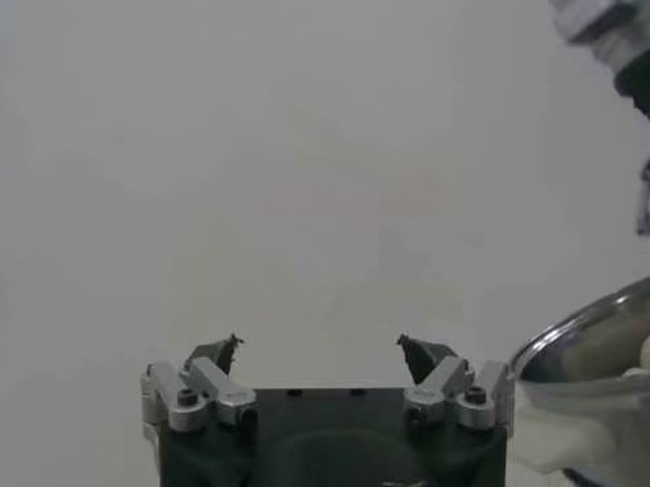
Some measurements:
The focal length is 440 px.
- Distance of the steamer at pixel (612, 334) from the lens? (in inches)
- about 16.7 in
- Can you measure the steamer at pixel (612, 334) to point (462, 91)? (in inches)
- about 16.1 in
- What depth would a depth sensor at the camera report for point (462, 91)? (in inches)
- about 26.6 in
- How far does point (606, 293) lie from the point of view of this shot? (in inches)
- about 25.3 in
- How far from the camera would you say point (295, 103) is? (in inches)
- about 25.5 in
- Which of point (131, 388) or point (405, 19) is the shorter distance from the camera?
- point (131, 388)
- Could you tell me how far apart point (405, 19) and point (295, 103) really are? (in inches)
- about 8.5 in
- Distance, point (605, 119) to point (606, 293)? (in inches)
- about 10.5 in
